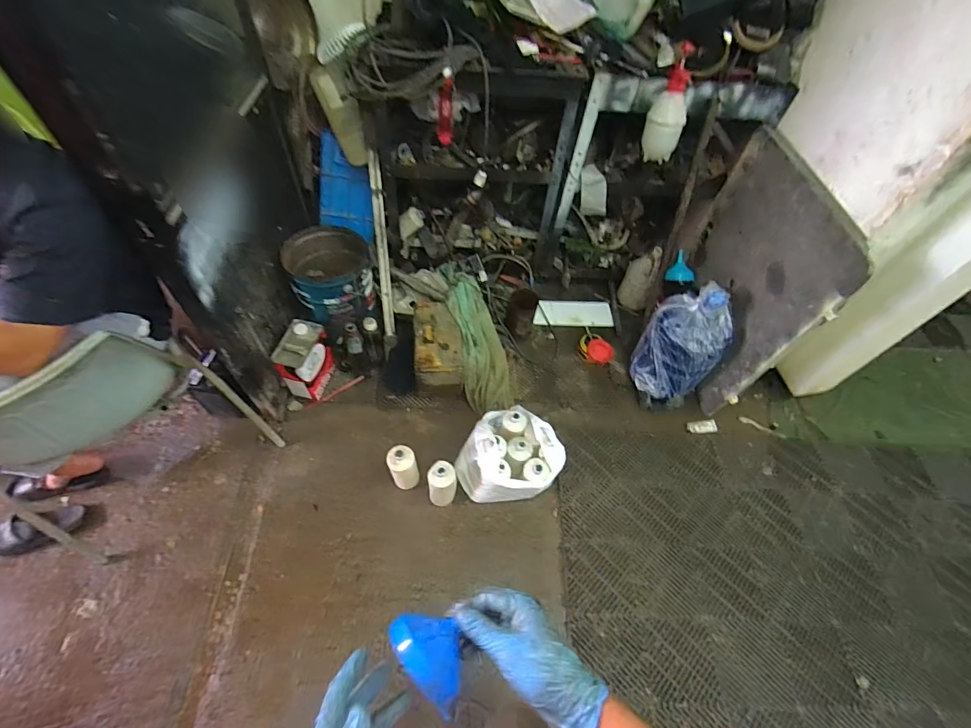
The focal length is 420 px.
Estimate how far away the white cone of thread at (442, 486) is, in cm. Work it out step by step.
Opposite edges: (440, 460), (444, 507)
Real size ≈ 14.9 cm
Apparent size = √((444 - 440)² + (507 - 460)²) = 47 px
Distance = focal length × real size / apparent size = 420 × 14.9 / 47 = 133.1 cm
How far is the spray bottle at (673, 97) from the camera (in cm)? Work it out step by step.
Opposite edges: (691, 43), (645, 161)
Real size ≈ 39.3 cm
Apparent size = √((691 - 645)² + (161 - 43)²) = 127 px
Distance = focal length × real size / apparent size = 420 × 39.3 / 127 = 130.0 cm
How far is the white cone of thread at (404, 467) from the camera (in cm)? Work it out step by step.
Opposite edges: (396, 445), (407, 490)
Real size ≈ 14.9 cm
Apparent size = √((407 - 396)² + (490 - 445)²) = 46 px
Distance = focal length × real size / apparent size = 420 × 14.9 / 46 = 136.0 cm
